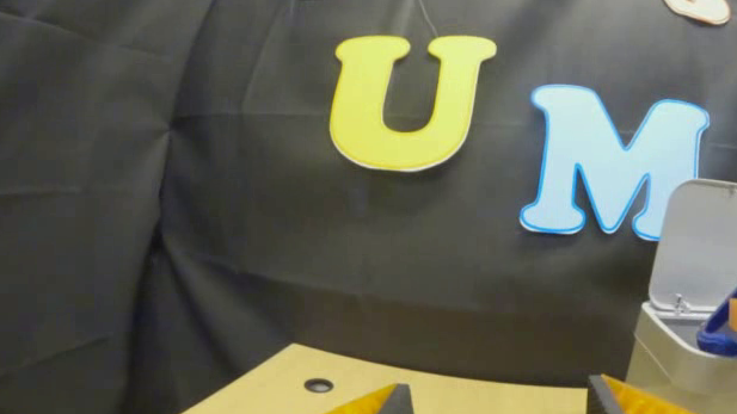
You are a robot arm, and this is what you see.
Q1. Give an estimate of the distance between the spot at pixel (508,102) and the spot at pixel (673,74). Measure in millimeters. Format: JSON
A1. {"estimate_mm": 265}

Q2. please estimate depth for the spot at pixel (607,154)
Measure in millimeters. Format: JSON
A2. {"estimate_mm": 439}

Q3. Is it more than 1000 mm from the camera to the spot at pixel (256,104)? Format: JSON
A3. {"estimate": false}

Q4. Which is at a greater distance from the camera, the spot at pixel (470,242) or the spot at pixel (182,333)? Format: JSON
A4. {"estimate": "spot at pixel (182,333)"}

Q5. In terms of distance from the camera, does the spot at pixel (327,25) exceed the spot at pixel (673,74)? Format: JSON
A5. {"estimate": true}

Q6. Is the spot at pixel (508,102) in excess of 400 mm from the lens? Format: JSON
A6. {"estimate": true}

